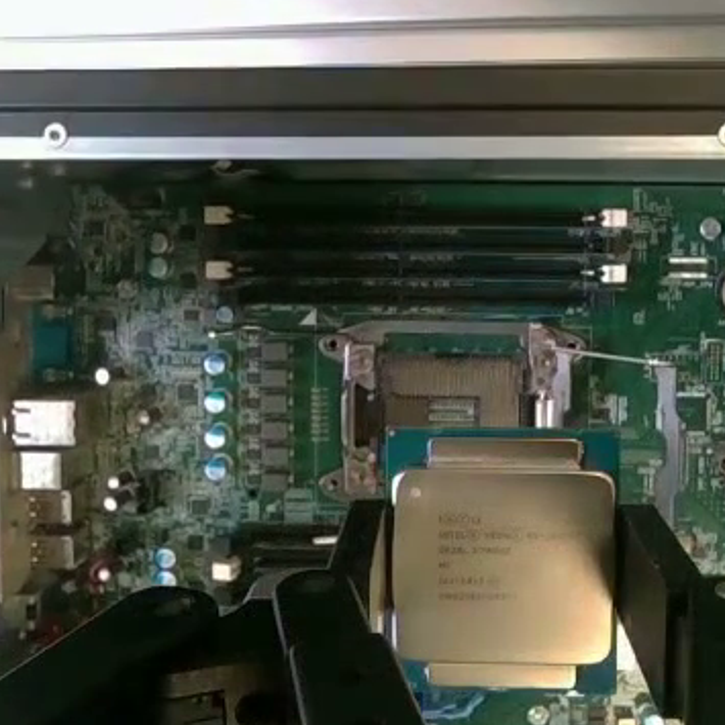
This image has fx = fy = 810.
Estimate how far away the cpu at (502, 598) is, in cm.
13.8
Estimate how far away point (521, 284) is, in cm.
31.4
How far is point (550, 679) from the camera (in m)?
0.14
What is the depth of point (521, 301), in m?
0.31
